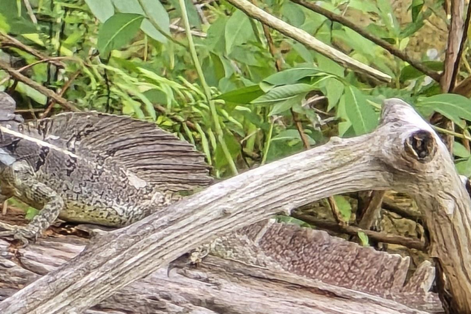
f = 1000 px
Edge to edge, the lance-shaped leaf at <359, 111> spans 21 mm.
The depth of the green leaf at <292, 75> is 860 mm.
